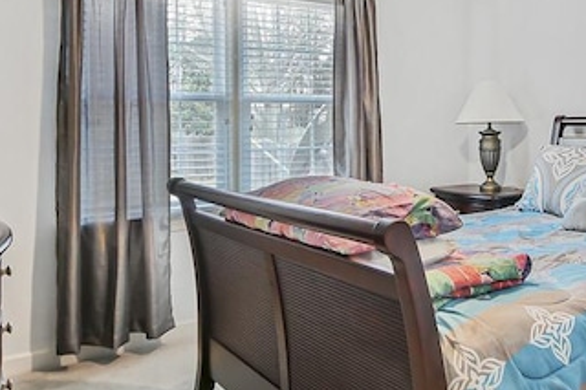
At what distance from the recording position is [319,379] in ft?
6.91

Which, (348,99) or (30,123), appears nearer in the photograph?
(30,123)

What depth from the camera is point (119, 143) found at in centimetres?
358

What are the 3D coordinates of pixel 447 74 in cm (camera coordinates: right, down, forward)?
(122, -95, 477)

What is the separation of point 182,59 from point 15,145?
100cm

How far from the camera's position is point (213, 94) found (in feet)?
13.1

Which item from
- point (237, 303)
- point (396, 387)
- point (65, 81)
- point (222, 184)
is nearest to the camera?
point (396, 387)

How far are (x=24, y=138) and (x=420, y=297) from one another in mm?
2724

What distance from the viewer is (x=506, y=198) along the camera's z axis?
4.07 meters

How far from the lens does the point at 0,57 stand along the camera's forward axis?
348 centimetres

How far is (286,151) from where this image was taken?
4.26 meters

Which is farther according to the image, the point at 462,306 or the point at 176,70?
the point at 176,70

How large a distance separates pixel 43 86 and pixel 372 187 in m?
2.11

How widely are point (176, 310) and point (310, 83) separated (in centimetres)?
166

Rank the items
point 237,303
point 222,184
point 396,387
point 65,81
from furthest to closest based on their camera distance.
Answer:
point 222,184
point 65,81
point 237,303
point 396,387

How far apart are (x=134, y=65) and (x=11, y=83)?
0.60 metres

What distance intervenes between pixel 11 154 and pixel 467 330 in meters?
2.75

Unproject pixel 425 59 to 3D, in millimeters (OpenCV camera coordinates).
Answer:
(1018, -1040, 4667)

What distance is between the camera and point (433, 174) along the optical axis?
15.7 ft

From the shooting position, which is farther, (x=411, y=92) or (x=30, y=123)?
(x=411, y=92)

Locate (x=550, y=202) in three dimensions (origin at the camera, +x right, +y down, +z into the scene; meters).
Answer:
(1.43, 0.05, 3.34)

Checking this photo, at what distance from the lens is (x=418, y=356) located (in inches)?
59.5

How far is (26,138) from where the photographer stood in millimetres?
3574
